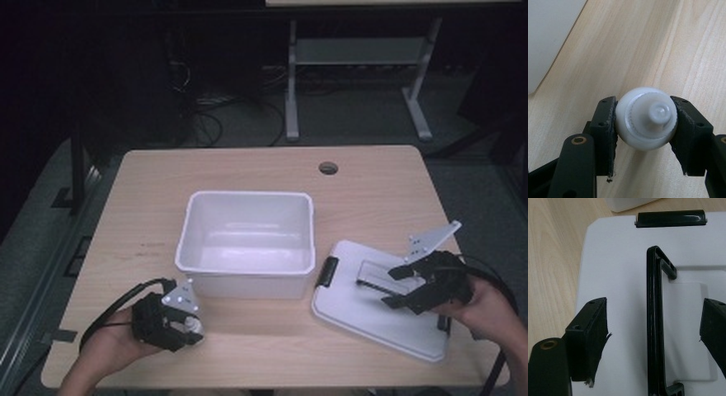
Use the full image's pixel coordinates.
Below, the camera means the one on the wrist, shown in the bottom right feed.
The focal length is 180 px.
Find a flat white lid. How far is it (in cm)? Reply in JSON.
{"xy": [619, 259], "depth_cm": 17.1}
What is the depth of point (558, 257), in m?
0.21
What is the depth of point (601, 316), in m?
0.09
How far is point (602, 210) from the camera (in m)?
0.22
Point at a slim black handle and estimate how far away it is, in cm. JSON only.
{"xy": [653, 322], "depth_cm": 10.8}
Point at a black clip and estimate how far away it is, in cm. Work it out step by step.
Location: (670, 218)
Opposite edges: (636, 220), (704, 217)
Size in the image = sqrt((704 - 636)**2 + (220 - 217)**2) = 68 px
Physical size ~ 6.8 cm
Depth = focal length * physical size / size in the image = 180 * 6.8 / 68 = 18.0 cm
